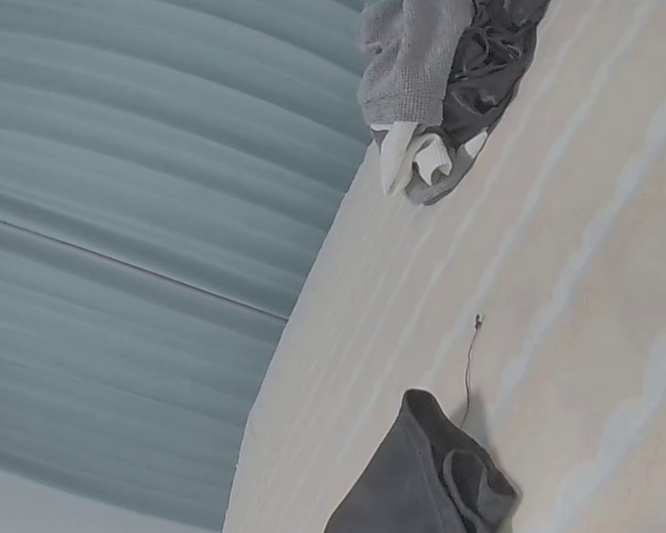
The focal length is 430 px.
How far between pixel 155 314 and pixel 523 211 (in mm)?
1897

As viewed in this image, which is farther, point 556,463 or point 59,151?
point 59,151

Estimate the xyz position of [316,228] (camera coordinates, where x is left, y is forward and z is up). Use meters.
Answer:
(0.066, 1.779, 0.150)

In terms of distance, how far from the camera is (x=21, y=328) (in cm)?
193.3

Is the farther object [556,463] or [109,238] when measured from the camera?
[109,238]

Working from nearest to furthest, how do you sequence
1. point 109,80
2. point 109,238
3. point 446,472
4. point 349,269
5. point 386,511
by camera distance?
point 446,472, point 386,511, point 349,269, point 109,80, point 109,238

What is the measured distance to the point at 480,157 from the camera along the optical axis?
14.78 inches

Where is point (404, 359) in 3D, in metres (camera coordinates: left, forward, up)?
(-0.056, 0.339, -0.073)

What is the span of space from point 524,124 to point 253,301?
1.669 metres

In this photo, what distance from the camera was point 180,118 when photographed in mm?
1633

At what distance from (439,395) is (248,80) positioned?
1570 mm

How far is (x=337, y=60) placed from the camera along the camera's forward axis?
1.561 m

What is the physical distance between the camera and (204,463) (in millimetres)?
2234

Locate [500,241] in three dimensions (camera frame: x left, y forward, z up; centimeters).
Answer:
(-10.4, 26.9, 1.9)

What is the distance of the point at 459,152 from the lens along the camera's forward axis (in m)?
0.389

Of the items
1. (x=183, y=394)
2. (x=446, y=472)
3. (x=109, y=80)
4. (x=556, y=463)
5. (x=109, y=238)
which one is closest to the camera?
(x=556, y=463)

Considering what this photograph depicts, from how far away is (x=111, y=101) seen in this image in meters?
1.601

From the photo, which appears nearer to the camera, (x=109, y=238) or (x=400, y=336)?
(x=400, y=336)

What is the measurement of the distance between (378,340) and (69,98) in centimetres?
172.4

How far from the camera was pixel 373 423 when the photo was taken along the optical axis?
0.343 metres

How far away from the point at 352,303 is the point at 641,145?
18.74 inches

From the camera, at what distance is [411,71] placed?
1.198 ft

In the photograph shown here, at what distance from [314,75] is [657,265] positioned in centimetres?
160.2
